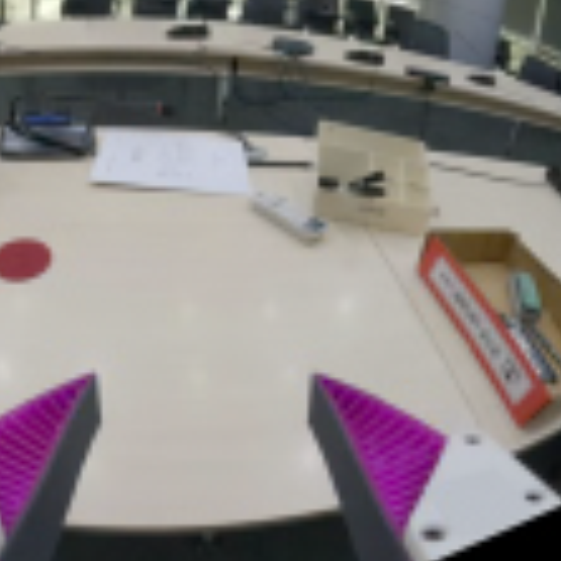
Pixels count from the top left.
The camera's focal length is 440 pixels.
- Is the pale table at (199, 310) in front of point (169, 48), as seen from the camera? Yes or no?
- Yes
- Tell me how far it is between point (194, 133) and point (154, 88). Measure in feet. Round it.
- The distance is about 9 feet.
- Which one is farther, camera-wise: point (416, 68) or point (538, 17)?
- The more distant is point (538, 17).
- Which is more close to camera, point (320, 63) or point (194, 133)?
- Point (194, 133), by the look of it.
